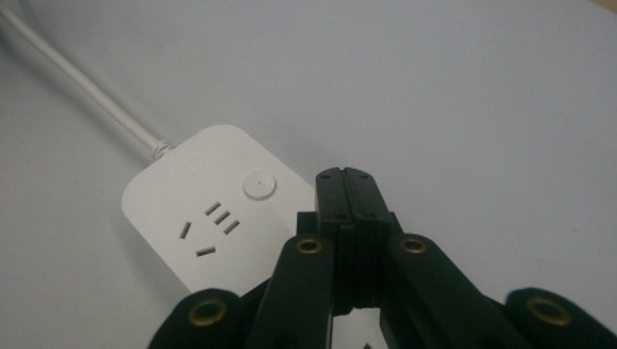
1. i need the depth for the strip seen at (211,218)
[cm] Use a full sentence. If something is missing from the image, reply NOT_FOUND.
The depth of the strip seen at (211,218) is 13.8 centimeters.
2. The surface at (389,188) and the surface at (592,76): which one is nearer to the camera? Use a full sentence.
Of the surface at (389,188) and the surface at (592,76), the camera is closer to the surface at (389,188).
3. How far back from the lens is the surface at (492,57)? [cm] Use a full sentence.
In camera coordinates, the surface at (492,57) has a depth of 25.5 centimeters.
